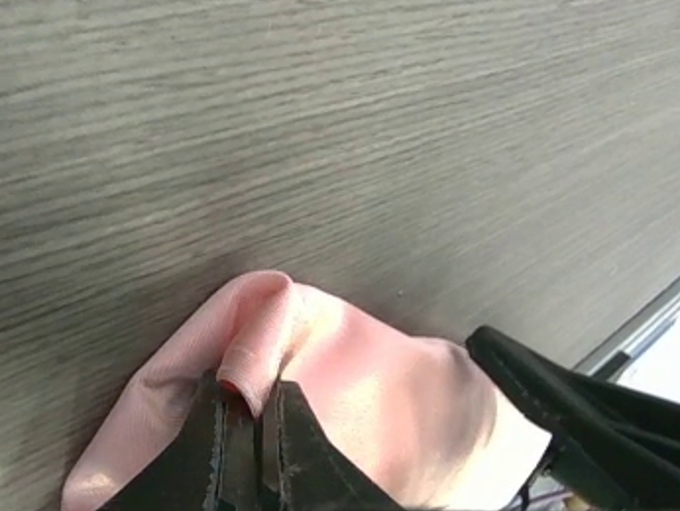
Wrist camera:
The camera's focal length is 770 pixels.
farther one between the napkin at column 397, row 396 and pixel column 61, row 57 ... The napkin at column 397, row 396.
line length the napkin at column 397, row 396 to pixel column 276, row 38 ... 0.10 m.
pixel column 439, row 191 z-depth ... 0.20 m.
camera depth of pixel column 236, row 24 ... 0.11 m.
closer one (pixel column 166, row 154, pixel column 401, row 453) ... Pixel column 166, row 154.
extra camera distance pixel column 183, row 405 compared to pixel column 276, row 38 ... 0.02 m.
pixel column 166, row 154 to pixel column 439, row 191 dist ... 0.10 m.
